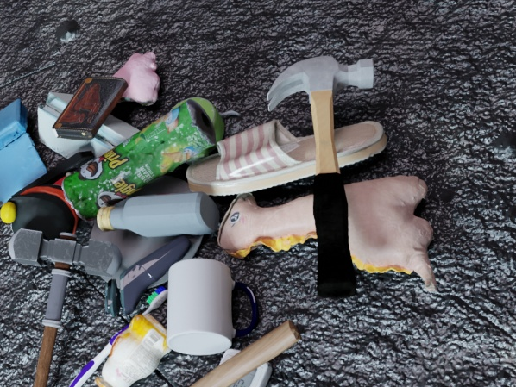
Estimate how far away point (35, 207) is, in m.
1.10
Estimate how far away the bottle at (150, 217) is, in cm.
105.7
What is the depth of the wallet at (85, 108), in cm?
117.5
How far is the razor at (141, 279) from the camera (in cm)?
103.8
